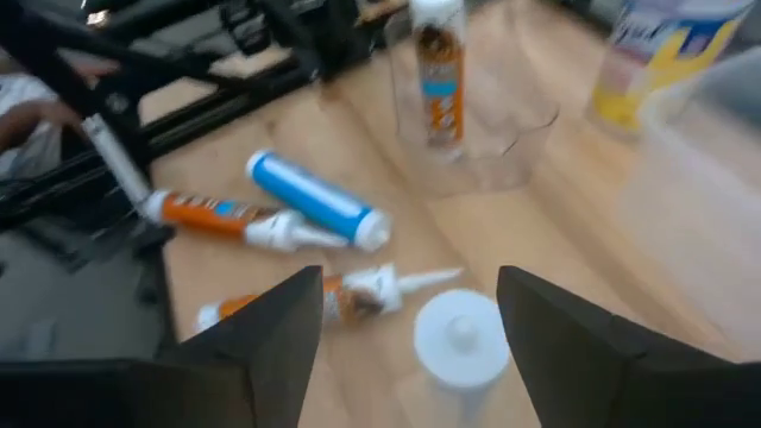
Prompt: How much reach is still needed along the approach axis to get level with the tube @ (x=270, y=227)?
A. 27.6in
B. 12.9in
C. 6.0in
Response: B

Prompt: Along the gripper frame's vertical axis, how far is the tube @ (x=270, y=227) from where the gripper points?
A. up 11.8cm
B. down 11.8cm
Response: B

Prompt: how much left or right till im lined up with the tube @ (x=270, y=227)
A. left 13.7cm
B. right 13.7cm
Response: A

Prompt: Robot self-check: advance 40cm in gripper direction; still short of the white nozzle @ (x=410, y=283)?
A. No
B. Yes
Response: A

